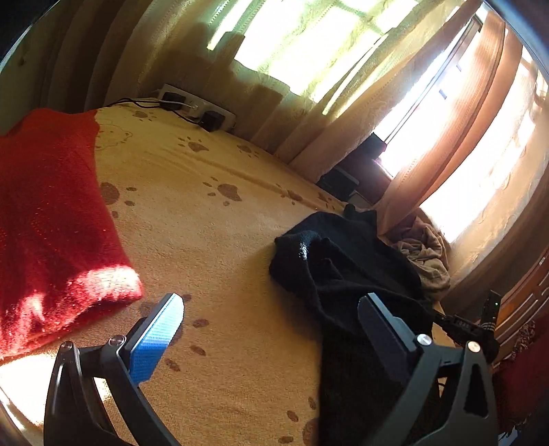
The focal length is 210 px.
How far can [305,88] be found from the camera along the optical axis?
41.1 centimetres

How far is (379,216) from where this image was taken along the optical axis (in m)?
0.548

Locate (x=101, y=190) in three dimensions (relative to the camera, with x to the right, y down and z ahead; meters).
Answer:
(-0.186, -0.047, 0.174)

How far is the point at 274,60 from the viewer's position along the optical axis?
38.3 centimetres

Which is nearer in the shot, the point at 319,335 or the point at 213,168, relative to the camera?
the point at 319,335

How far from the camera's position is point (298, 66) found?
1.259ft

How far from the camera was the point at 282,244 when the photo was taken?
23.7cm

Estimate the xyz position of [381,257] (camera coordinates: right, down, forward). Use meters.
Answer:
(0.260, 0.057, 0.447)

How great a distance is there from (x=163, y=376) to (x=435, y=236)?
802 mm

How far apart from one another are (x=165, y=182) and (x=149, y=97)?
403mm

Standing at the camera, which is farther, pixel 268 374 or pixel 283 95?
pixel 283 95

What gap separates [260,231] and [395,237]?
1.794 ft

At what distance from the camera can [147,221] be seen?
0.623 ft

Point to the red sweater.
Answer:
(45,213)

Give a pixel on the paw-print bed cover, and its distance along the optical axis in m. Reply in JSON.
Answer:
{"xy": [206, 233], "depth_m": 0.227}

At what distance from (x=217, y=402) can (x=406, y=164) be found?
0.629m

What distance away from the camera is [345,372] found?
18.0 cm

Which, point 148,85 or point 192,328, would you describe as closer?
point 192,328

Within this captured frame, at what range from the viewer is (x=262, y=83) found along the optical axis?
426 millimetres
